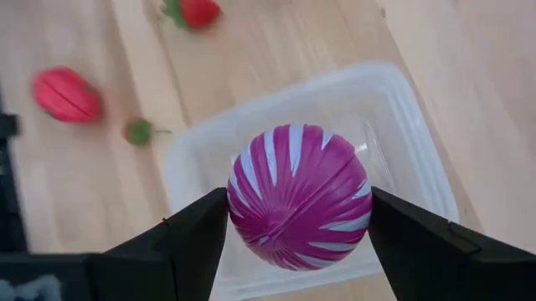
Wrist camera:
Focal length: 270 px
Aligning the claw with the small red strawberry at (194, 13) in the gripper frame takes 8 cm left and 9 cm up.
The distance separating the striped magenta fruit at (300, 196) from the fingertips is 2 cm.
Looking through the camera, the small red strawberry at (194, 13) is about 24 cm away.
